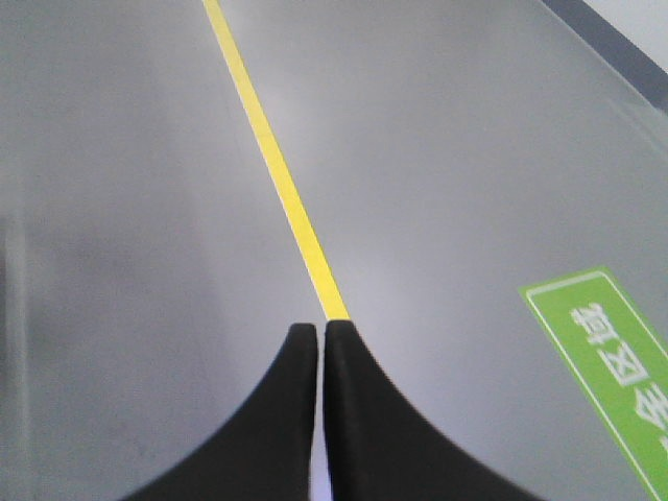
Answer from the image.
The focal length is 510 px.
Which has the lower depth value, the point at [524, 85] or the point at [533, 264]?
the point at [533, 264]
Which has the lower depth value, the point at [97, 406] or the point at [503, 325]?
the point at [97, 406]
Which has the lower depth value, the point at [508, 186] or the point at [302, 310]?
the point at [302, 310]
What is the true 3D distance from the point at [503, 325] to the point at [533, 264]?
around 20 centimeters
Kindly provide the distance between the point at [286, 217] and the point at [302, 310].
around 28 centimeters
